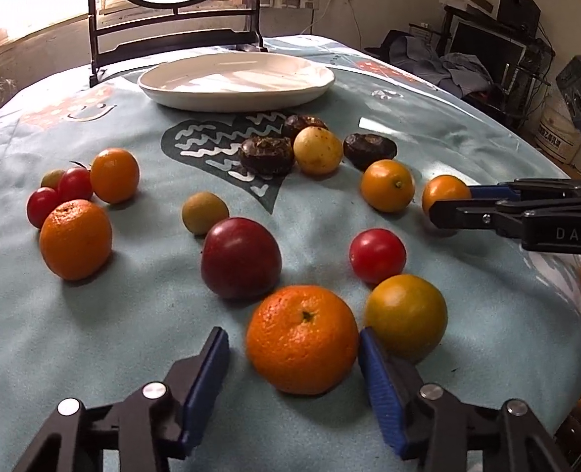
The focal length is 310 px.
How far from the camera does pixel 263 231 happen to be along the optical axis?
5.43 inches

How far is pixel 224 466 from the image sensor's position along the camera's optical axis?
0.272 feet

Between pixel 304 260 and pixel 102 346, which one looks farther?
pixel 304 260

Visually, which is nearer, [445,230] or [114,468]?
[114,468]

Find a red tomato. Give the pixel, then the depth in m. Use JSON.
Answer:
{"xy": [377, 257], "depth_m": 0.149}

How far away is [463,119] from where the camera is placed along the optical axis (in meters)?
0.389

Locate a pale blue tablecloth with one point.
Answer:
(20, 337)

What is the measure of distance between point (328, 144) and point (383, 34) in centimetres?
152.6

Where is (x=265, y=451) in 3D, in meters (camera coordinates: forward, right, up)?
(0.089, -0.009, -0.077)

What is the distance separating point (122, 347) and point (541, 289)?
24.6 centimetres

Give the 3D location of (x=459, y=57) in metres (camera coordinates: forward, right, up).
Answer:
(1.109, 0.805, 0.872)

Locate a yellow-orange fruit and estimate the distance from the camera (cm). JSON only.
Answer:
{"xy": [406, 316], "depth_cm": 10.9}

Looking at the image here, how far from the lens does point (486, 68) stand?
1.123 m

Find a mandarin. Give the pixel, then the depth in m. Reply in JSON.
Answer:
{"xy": [302, 340], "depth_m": 0.101}

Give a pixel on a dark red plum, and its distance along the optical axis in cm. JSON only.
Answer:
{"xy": [240, 258], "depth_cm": 12.8}

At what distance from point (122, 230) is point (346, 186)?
162 millimetres

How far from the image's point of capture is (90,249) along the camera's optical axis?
0.444 feet

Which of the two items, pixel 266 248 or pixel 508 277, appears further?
pixel 508 277

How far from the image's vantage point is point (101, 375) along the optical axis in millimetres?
104

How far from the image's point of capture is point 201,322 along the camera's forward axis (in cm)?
13.3

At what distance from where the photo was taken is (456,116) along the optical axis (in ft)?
1.292

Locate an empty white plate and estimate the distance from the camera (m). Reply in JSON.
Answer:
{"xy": [238, 80], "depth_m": 0.396}

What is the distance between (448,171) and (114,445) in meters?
0.303
